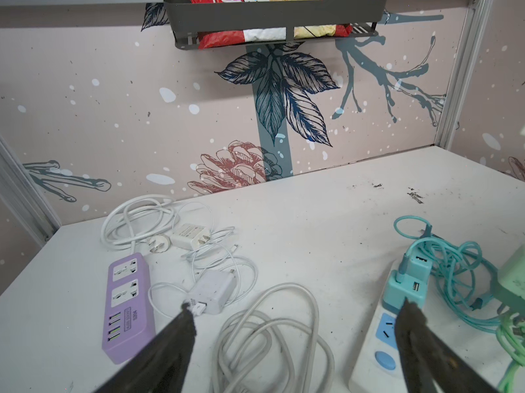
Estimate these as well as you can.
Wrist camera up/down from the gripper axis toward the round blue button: down
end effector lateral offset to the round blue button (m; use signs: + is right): 0.100
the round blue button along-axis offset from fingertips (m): 0.073
